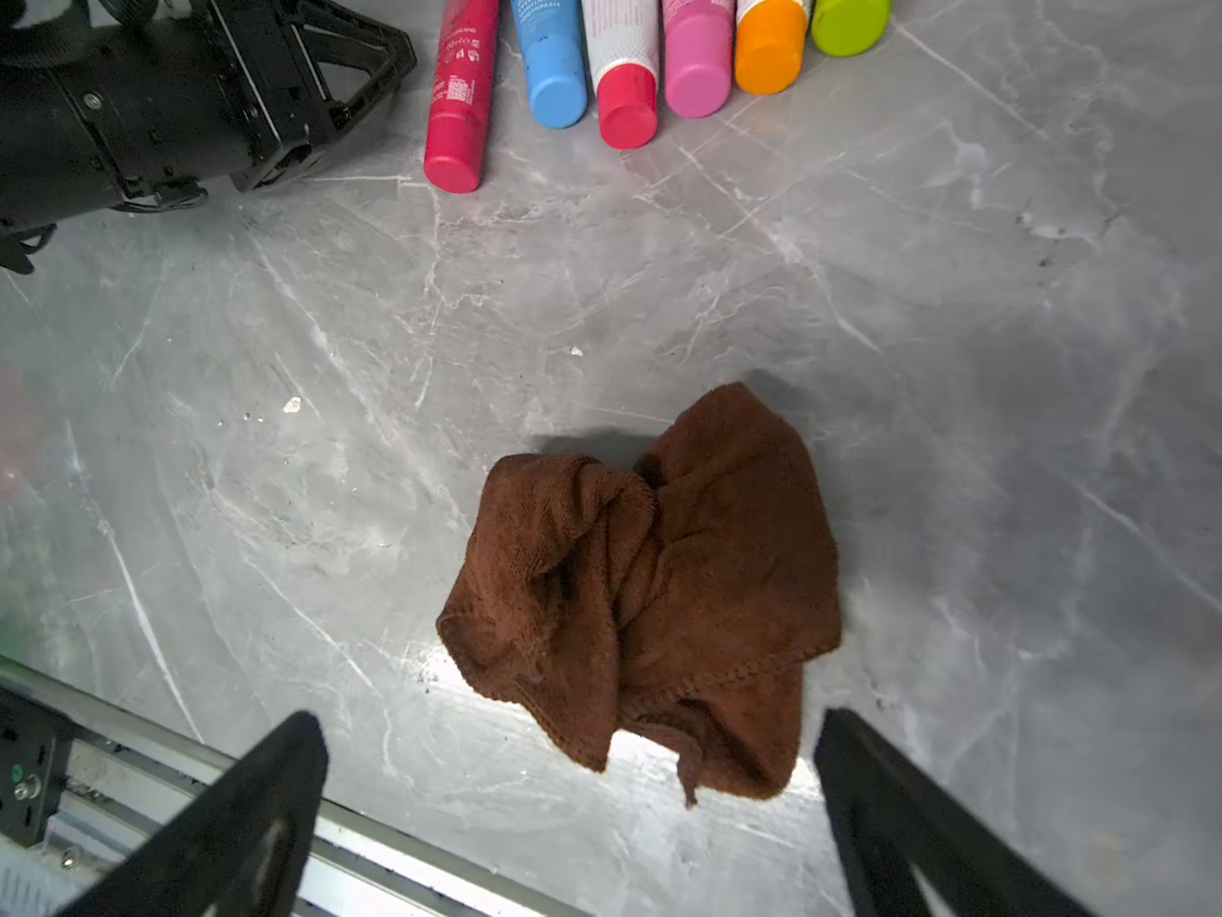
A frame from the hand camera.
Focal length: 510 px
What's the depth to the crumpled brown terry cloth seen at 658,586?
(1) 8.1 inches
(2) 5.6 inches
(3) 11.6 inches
1
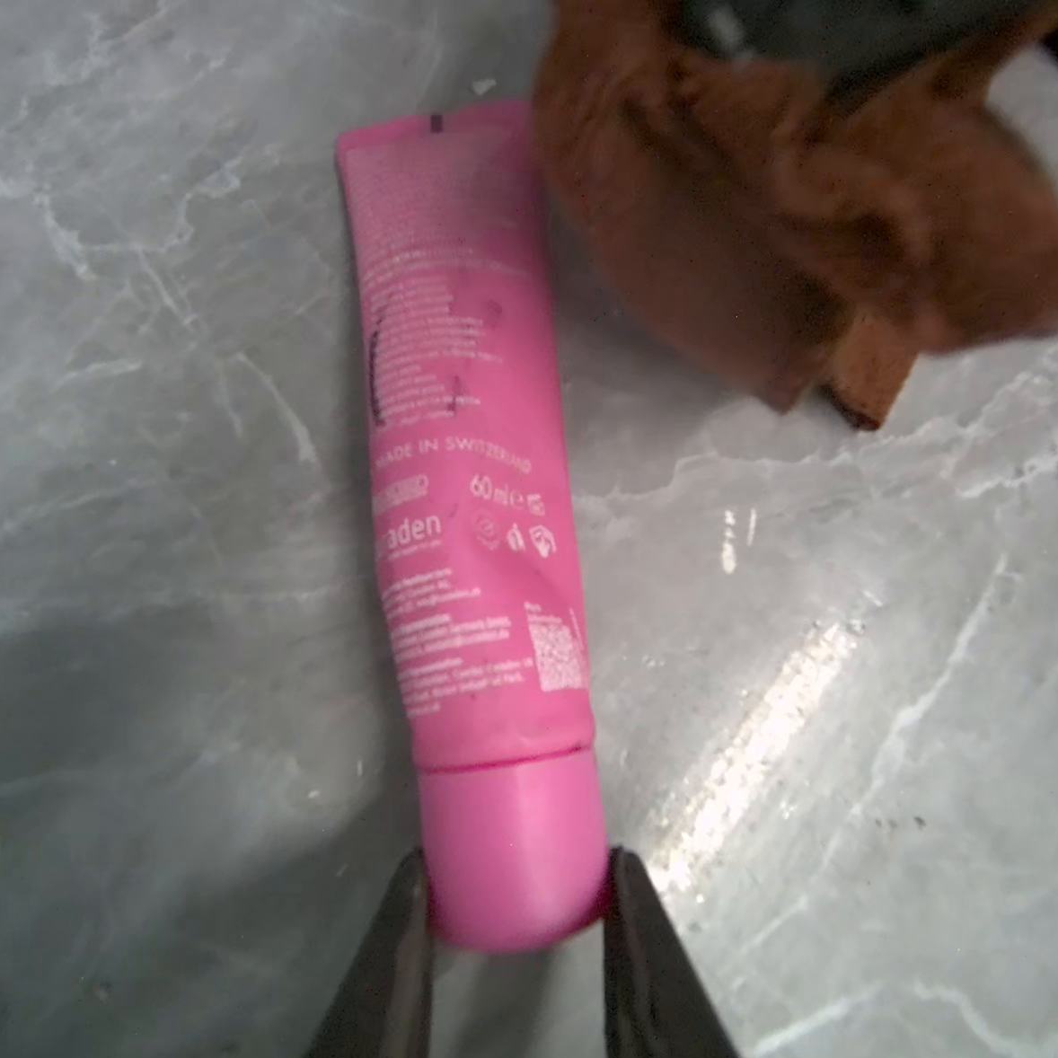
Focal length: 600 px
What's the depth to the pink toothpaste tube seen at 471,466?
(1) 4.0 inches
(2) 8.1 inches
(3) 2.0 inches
1
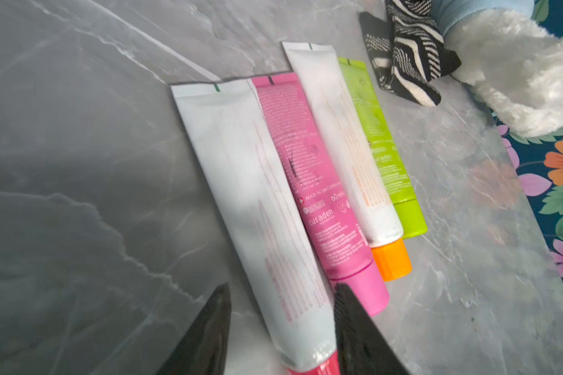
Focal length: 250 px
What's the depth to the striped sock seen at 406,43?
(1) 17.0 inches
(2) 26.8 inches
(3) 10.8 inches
3
